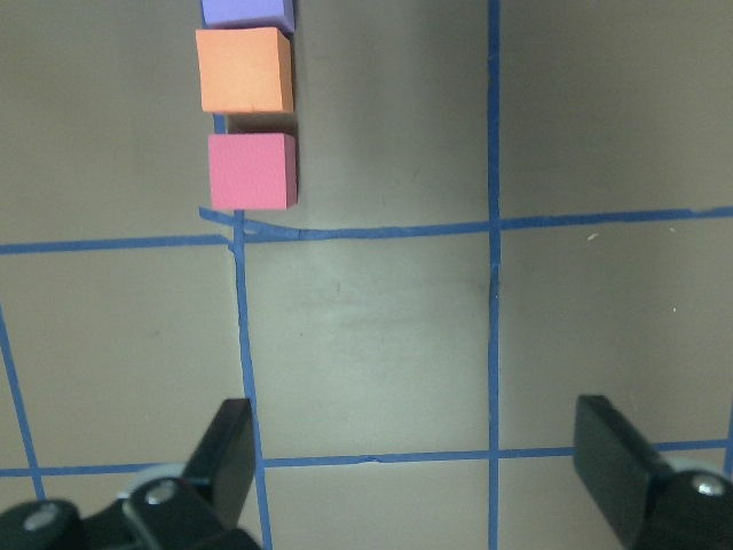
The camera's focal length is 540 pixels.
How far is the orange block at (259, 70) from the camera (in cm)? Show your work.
Physical size: about 6.9 cm
Endpoints: (201, 73), (291, 69)
Size in the image = sqrt((291 - 201)^2 + (73 - 69)^2) = 90 px
Distance from the camera = focal length * physical size / size in the image = 540 * 6.9 / 90 = 41.4 cm
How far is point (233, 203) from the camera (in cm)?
43.0
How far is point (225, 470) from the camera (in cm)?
11.6
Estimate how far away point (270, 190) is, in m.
0.427
